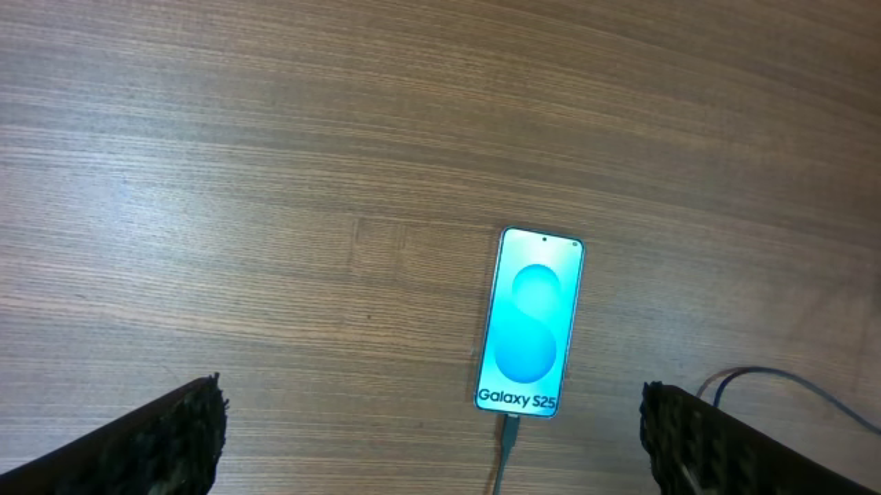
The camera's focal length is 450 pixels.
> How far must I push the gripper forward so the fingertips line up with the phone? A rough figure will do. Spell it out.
two hundred thirty-one millimetres
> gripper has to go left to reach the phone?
no
